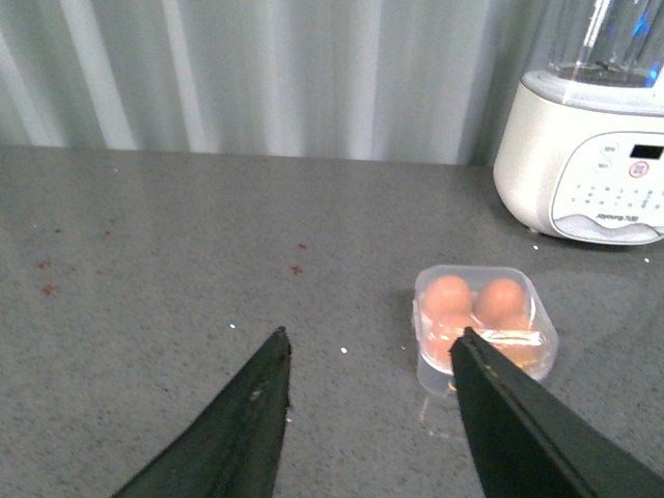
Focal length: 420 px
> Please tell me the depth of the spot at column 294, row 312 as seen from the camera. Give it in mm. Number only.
403
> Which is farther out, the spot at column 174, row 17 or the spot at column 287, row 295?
spot at column 174, row 17
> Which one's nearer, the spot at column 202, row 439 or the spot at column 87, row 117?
spot at column 202, row 439
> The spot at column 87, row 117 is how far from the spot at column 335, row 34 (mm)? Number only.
457
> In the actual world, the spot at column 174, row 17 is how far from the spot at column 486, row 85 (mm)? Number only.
493
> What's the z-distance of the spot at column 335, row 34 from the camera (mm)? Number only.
627
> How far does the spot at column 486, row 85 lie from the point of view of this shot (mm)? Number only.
653
